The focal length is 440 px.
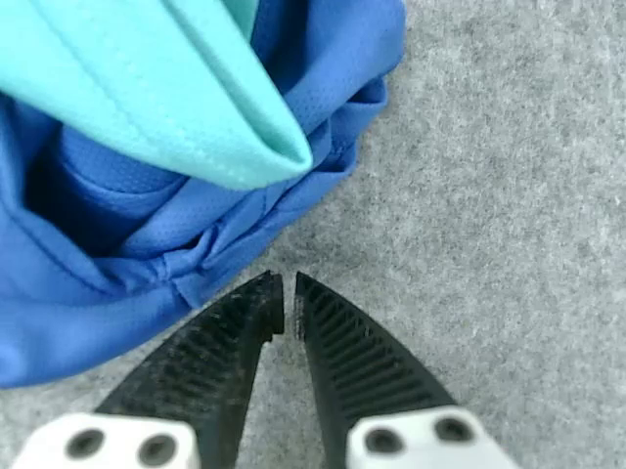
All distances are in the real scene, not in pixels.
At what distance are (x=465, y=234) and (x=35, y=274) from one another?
12.5 centimetres

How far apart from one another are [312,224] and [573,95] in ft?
0.343

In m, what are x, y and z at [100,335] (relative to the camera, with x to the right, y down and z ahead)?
(-0.051, 0.026, 0.109)

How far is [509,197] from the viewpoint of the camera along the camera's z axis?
15.3 cm

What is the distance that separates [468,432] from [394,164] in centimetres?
9.1

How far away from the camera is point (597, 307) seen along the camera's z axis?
0.158m

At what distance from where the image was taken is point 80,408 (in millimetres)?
129

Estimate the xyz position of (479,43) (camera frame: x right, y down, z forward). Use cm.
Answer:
(5.8, -6.3, 15.2)

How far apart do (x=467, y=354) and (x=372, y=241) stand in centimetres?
5.0

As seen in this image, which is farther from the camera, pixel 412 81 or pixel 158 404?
pixel 412 81

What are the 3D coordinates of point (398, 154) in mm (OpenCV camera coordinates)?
(30, -24, 146)

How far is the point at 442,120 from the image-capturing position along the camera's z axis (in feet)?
0.488

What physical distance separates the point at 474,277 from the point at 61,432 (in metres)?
0.125

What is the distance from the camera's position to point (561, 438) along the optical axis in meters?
0.155

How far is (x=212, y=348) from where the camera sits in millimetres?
98

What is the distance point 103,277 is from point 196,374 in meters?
0.037

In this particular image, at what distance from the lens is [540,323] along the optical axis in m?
0.154

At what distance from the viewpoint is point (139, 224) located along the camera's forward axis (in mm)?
113

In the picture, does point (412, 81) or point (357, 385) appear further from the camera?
point (412, 81)

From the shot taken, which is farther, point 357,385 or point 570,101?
point 570,101

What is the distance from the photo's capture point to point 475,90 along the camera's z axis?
0.496ft
